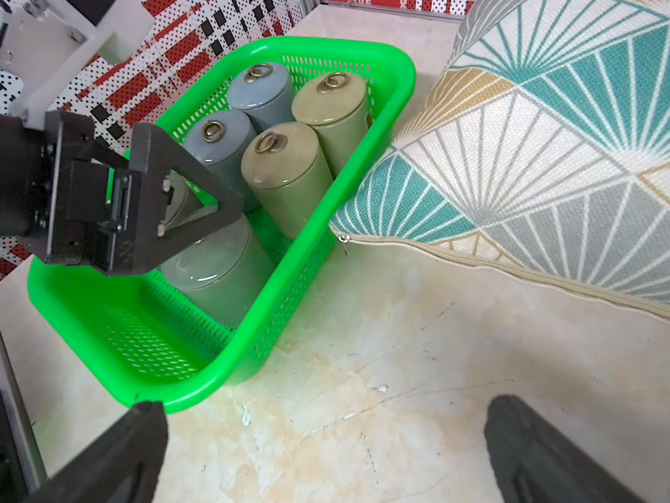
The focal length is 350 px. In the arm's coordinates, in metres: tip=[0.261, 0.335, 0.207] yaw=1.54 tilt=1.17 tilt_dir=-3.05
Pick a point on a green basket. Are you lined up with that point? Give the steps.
Green basket: at (152, 346)
Where the gripper would land if it went straight down: (394, 494)
Offset right in the picture ≈ -0.198 m
Offset up in the picture ≈ 0.098 m
Picture right, in the arm's axes = (cos(yaw), sin(yaw)) = (cos(1.54), sin(1.54)) = (0.031, 1.000)
Picture up, in the arm's axes = (-sin(yaw), cos(yaw)) = (-1.000, 0.031)
Move = offset right × picture right + offset up × picture up = -0.198 × (0.031, 1.000) + 0.098 × (-1.000, 0.031) = (-0.104, -0.195) m
Target = tip + move = (0.261, 0.335) + (-0.104, -0.195) = (0.157, 0.140) m
Distance to move = √((-0.104)² + (-0.195)²) = 0.221 m
Lined up (within 0.02 m)? 0.221 ≥ 0.02, so no
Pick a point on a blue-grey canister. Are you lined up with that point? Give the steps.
Blue-grey canister: at (262, 92)
Where the gripper would land if it went straight down: (394, 494)
Offset right in the picture ≈ -0.094 m
Offset up in the picture ≈ 0.338 m
Picture right, in the arm's axes = (cos(yaw), sin(yaw)) = (cos(1.54), sin(1.54)) = (0.031, 1.000)
Picture up, in the arm's axes = (-sin(yaw), cos(yaw)) = (-1.000, 0.031)
Move = offset right × picture right + offset up × picture up = -0.094 × (0.031, 1.000) + 0.338 × (-1.000, 0.031) = (-0.341, -0.084) m
Target = tip + move = (0.261, 0.335) + (-0.341, -0.084) = (-0.080, 0.251) m
Distance to move = √((-0.341)² + (-0.084)²) = 0.351 m
Lined up (within 0.02 m)? 0.351 ≥ 0.02, so no
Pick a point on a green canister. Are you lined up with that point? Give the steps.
Green canister: at (221, 271)
Where the gripper would land if it went straight down: (394, 494)
Offset right in the picture ≈ -0.110 m
Offset up in the picture ≈ 0.128 m
Picture right, in the arm's axes = (cos(yaw), sin(yaw)) = (cos(1.54), sin(1.54)) = (0.031, 1.000)
Picture up, in the arm's axes = (-sin(yaw), cos(yaw)) = (-1.000, 0.031)
Move = offset right × picture right + offset up × picture up = -0.110 × (0.031, 1.000) + 0.128 × (-1.000, 0.031) = (-0.131, -0.106) m
Target = tip + move = (0.261, 0.335) + (-0.131, -0.106) = (0.130, 0.229) m
Distance to move = √((-0.131)² + (-0.106)²) = 0.169 m
Lined up (within 0.02 m)? 0.169 ≥ 0.02, so no
